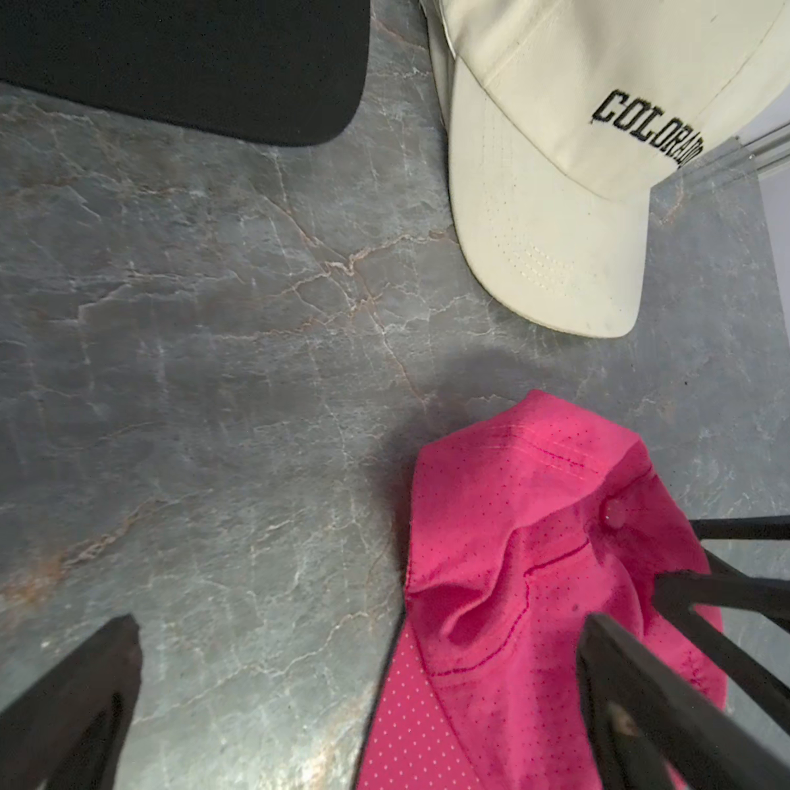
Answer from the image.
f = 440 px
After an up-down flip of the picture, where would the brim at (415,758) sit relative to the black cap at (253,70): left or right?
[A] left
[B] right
[B]
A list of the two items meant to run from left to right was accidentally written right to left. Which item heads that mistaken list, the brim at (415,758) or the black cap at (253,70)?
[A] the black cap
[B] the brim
[B]
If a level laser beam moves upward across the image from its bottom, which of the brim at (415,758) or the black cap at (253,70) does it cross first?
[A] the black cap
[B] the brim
[B]
